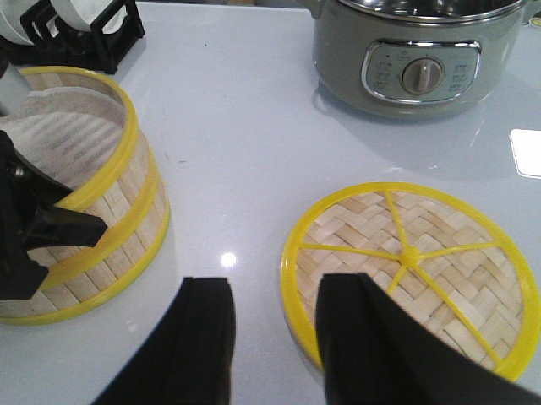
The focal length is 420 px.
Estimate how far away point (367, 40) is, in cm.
44.9
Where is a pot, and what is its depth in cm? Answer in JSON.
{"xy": [407, 58], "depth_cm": 43.7}
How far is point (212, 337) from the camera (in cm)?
7.7
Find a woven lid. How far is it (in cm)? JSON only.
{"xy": [445, 263], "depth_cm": 35.8}
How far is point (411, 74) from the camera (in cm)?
44.6
